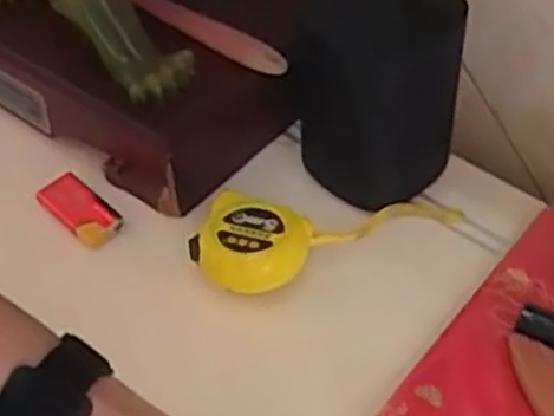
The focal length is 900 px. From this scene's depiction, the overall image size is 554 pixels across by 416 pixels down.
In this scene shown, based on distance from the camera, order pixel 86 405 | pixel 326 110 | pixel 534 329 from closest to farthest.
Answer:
pixel 86 405, pixel 534 329, pixel 326 110

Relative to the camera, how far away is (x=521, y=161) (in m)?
0.743

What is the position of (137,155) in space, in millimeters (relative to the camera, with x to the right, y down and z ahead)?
(-97, -36, 635)

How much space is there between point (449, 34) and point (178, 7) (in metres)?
0.236

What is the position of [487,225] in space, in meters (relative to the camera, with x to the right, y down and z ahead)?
(0.146, 0.012, 0.619)

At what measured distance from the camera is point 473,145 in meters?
0.754

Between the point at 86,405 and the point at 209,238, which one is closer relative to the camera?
the point at 86,405

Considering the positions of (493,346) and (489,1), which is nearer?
(493,346)

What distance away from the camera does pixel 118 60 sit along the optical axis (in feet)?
2.038

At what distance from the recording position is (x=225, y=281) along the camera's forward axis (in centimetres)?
58.1

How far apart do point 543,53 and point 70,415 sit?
43.1 cm

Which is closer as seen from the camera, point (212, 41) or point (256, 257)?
point (256, 257)

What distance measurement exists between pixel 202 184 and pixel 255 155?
0.150 feet

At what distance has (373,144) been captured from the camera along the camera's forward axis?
636 millimetres

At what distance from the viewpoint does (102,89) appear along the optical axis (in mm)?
629

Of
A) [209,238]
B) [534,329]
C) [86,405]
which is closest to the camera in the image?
[86,405]

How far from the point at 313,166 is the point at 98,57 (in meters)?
0.172

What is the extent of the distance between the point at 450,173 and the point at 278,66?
0.489ft

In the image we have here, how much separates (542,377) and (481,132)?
0.281 metres

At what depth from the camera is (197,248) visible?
59.1 cm

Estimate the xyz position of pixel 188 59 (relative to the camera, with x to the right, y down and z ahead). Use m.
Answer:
(-0.060, -0.102, 0.626)

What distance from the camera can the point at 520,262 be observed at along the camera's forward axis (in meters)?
0.584

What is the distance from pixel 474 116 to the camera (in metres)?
0.727
